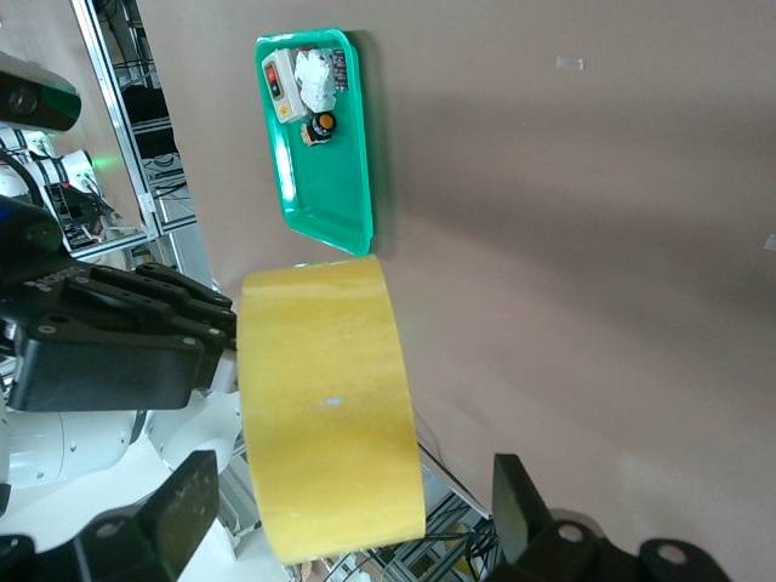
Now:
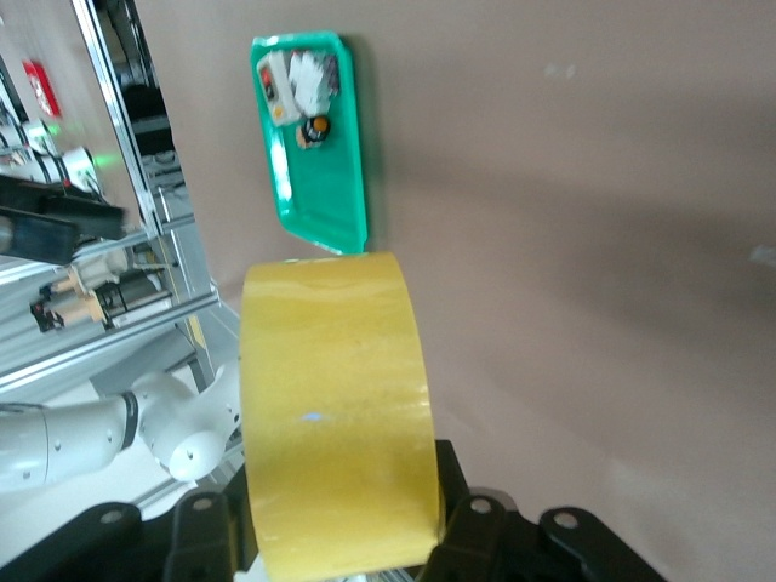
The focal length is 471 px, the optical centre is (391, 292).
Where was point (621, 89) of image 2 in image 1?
[632, 81]
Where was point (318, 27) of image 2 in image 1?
[324, 25]
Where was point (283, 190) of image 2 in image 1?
[287, 189]
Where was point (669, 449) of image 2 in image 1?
[681, 441]
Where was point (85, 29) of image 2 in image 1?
[85, 31]
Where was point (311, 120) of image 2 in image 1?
[316, 117]
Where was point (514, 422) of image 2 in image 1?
[523, 417]
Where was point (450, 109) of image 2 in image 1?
[458, 105]
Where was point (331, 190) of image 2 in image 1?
[337, 188]
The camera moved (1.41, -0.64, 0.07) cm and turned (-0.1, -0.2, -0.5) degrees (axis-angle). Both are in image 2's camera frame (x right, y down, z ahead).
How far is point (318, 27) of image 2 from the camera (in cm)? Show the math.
Same point in image 1: (324, 25)
Lens distortion: small
Without the rotation = (324, 25) rotated by (0.1, 0.2, 0.5) degrees = (328, 23)
Disparity in x = 328 - 318 = 10 px
Pixels from centre = 328 - 391 = -63 px
Depth = (focal length * move right - pixels from centre * move ahead) / disparity = (471 * 1.41 - (-63) * 0.07) / 10 = (664.11 - (-4.41)) / 10 = 668.52 / 10 = 66.9 cm
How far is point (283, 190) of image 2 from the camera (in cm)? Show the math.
Same point in image 1: (287, 189)
Lens distortion: small
Without the rotation = (287, 189) rotated by (0.1, 0.2, 0.5) degrees = (290, 187)
Disparity in x = 290 - 283 = 7 px, too small to triangulate
Depth by eye: about 89.5 cm
